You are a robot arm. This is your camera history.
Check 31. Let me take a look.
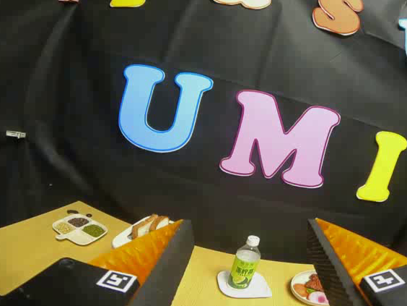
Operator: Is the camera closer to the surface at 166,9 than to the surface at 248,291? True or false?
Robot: false
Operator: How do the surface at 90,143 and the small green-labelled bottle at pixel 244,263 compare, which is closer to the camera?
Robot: the small green-labelled bottle at pixel 244,263
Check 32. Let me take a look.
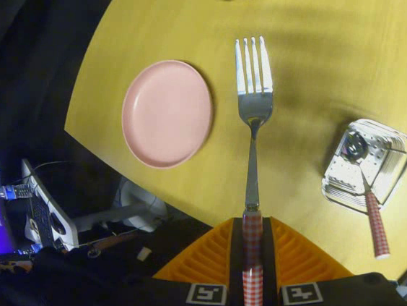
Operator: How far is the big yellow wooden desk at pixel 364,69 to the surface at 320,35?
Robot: 3.6 inches
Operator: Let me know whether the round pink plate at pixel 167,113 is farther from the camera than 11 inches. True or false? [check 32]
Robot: true
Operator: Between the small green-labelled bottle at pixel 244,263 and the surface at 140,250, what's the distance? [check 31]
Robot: 18.6 inches
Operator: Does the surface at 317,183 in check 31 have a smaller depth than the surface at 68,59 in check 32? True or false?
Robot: true
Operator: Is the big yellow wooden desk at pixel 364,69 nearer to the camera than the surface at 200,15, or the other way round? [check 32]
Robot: the big yellow wooden desk at pixel 364,69
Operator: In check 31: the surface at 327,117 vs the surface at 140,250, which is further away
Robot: the surface at 327,117
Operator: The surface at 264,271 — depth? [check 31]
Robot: 25.0 inches
